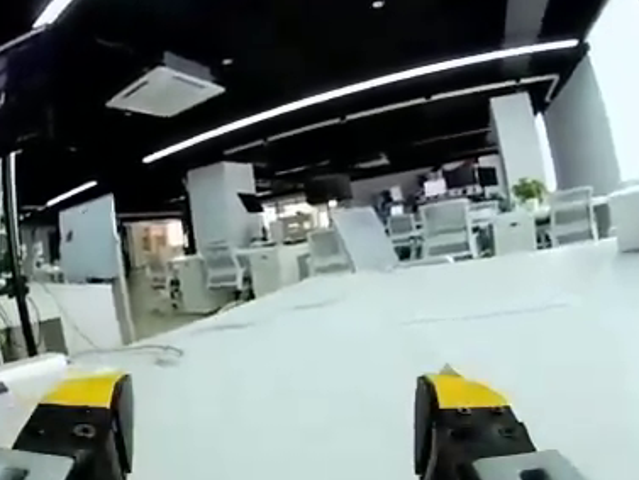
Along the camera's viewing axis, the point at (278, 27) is 277.6 centimeters out.
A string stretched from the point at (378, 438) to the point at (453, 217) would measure 298.0 centimeters.
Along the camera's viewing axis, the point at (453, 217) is 299.5 centimeters out.
